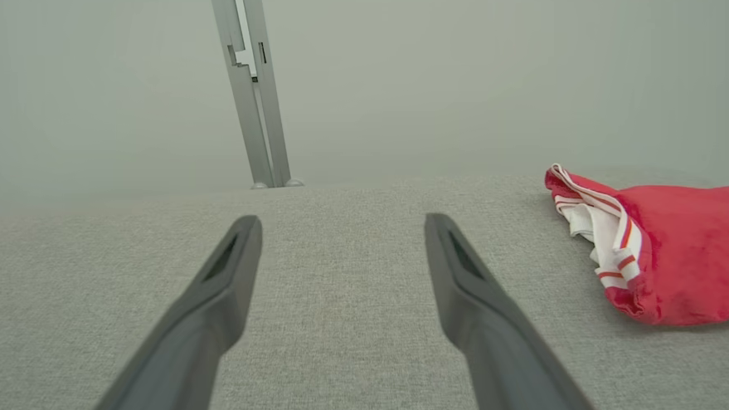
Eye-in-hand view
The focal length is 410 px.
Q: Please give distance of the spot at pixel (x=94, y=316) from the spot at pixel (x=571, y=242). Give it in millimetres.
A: about 377 millimetres
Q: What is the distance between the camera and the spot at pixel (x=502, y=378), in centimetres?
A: about 7.0 centimetres
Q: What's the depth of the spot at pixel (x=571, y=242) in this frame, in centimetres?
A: about 34.6 centimetres
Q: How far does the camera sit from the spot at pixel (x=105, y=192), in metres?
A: about 0.795 metres
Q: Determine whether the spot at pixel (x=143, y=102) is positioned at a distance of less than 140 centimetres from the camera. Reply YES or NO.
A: YES
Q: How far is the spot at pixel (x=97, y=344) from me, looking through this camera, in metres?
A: about 0.268 metres
